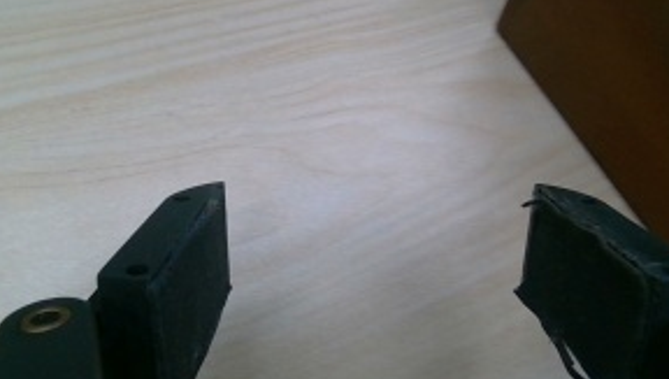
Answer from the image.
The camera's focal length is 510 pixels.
Checking: how far is pixel x=189, y=282 from my camera right now in cm? Answer: 7.7
Pixel x=437, y=289 further away than pixel x=500, y=89? Answer: No
How far does pixel x=103, y=126 sit from pixel x=235, y=284 in cm? Answer: 5.9
